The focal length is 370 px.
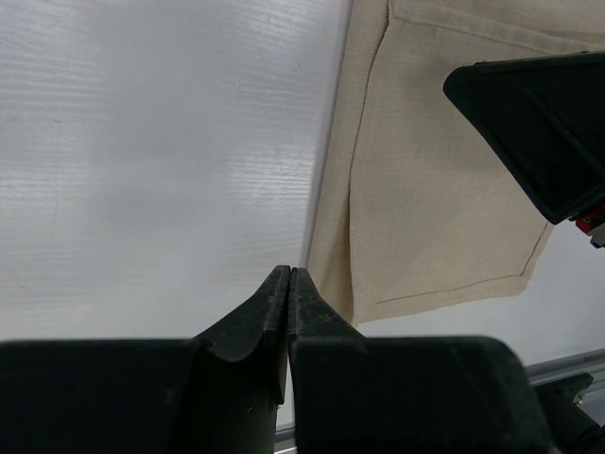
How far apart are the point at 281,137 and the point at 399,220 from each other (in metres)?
0.109

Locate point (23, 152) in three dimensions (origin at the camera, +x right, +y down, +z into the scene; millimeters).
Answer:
(-128, -36, 166)

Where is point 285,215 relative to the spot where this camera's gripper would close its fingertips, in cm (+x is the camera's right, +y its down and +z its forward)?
(-0.7, -2.7, 8.3)

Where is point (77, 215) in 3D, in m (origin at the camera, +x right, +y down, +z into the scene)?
(-0.116, -0.009, 0.187)

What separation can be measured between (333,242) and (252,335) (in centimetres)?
17.6

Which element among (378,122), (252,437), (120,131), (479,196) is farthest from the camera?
(479,196)

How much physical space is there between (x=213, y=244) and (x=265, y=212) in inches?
1.45

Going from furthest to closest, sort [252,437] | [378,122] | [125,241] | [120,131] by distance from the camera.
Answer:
[378,122], [125,241], [120,131], [252,437]

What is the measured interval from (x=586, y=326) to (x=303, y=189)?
1.561 feet

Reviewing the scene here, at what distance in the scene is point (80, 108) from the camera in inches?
6.56

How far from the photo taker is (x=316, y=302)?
10.2cm

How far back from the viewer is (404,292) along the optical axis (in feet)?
1.006

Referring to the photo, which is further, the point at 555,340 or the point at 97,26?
the point at 555,340

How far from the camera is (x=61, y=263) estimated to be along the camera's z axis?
195 mm

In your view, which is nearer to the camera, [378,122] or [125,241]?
[125,241]

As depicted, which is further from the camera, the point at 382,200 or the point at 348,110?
the point at 382,200

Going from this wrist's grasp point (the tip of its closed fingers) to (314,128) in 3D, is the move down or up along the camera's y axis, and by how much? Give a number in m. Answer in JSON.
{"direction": "up", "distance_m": 0.076}

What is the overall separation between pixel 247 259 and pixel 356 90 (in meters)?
0.122

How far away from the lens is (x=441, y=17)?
207 mm

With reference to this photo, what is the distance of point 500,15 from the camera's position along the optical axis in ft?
0.720

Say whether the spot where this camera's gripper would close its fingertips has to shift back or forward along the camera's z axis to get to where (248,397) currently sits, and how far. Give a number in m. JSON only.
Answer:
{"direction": "back", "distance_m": 0.094}

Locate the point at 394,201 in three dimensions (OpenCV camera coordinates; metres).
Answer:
(0.062, -0.021, 0.256)

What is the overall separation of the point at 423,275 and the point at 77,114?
26.1cm

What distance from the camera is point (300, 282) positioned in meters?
0.120

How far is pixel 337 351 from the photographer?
0.034 meters

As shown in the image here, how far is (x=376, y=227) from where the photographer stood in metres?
0.260

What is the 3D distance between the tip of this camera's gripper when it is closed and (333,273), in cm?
12.0
